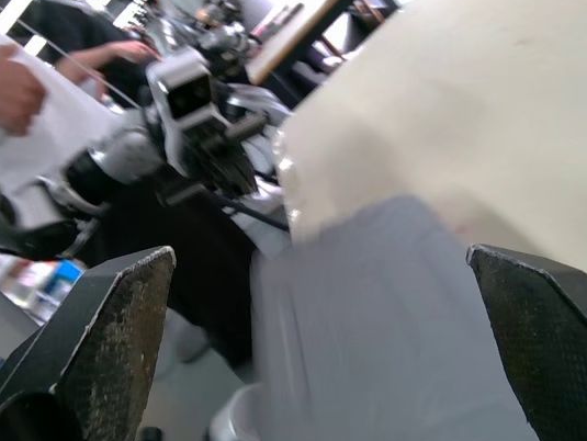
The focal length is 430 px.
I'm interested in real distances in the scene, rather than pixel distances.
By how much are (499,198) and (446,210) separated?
0.038 meters

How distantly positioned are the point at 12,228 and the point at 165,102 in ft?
0.738

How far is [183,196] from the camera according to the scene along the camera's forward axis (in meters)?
0.381

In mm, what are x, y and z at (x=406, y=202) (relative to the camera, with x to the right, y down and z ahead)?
(88, -14, 338)

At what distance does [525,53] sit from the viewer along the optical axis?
13.83 inches

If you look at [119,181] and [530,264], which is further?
[119,181]

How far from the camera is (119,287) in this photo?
7.1cm

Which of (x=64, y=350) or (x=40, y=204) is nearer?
(x=64, y=350)

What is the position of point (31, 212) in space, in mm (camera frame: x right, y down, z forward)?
(-275, -9, 440)

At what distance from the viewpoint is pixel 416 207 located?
322 mm

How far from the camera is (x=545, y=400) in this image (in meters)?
0.074

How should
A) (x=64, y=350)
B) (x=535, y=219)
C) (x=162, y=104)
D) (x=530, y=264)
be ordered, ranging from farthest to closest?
(x=162, y=104)
(x=535, y=219)
(x=530, y=264)
(x=64, y=350)

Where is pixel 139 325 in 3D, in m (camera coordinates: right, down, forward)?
(-0.028, 0.019, 0.078)

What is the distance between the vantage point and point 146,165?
1.406 ft

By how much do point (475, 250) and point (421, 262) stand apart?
176 millimetres

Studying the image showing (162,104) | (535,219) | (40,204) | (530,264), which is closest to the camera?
(530,264)

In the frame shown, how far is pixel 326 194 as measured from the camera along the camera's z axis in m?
0.462

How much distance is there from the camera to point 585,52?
0.974 ft

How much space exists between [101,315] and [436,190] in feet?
0.946

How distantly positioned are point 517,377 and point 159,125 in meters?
0.375

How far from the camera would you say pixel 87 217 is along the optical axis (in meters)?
0.469

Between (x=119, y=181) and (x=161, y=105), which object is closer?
(x=161, y=105)

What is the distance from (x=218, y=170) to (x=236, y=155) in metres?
0.020
